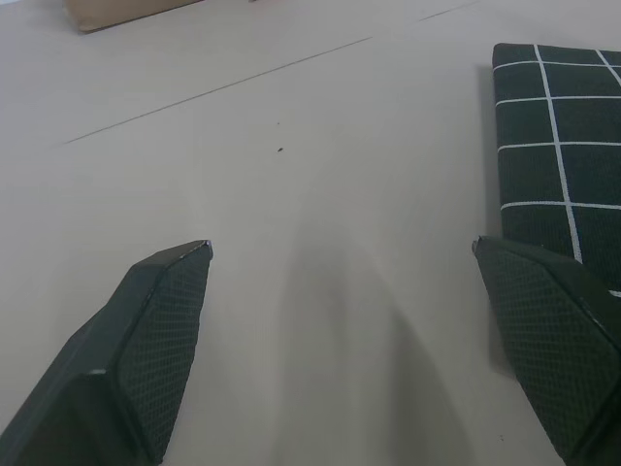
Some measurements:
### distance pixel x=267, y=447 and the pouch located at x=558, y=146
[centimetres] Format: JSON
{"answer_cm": 16.1}

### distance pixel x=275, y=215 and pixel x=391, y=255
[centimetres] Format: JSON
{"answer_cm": 5.3}

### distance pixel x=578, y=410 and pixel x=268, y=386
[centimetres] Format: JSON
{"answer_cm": 7.7}

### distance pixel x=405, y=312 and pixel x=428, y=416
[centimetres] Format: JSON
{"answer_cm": 3.4}

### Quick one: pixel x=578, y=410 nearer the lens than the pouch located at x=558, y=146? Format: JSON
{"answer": true}

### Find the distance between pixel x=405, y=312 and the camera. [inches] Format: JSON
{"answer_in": 5.0}

